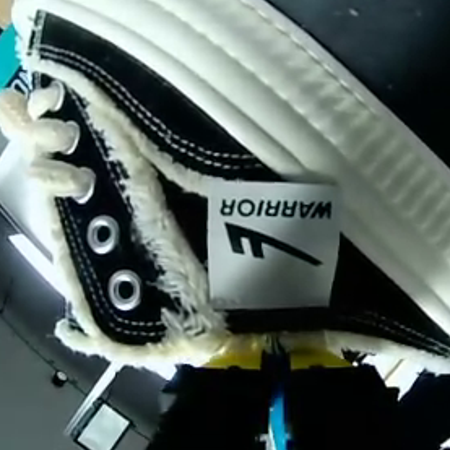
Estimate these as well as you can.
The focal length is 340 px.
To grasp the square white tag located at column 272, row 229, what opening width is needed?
Approx. 3.6 centimetres.
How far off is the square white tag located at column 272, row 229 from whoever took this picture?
Approx. 9.1 centimetres.
